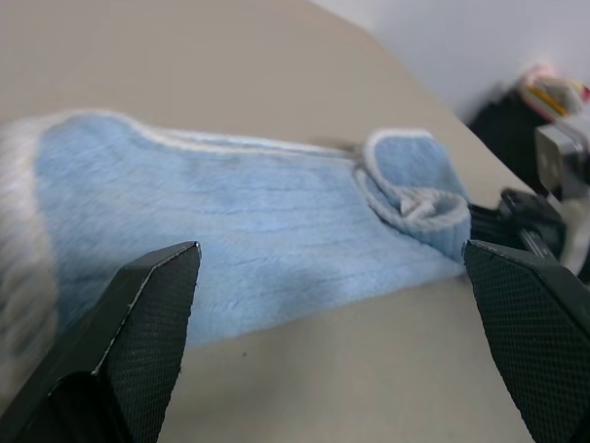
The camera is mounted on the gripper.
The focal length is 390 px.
I'd like the distance from the camera to point (x=547, y=162). Answer in millimetres. Roughly 232 mm
What is the distance between the camera and point (x=295, y=149)? Answer in millimetres. Roughly 234 mm
For this image, determine the depth of point (x=277, y=326). Answer in millimetres. Roughly 140 mm
Please report the distance between the lens and point (x=209, y=183). Answer in millimetres. Roughly 167 mm
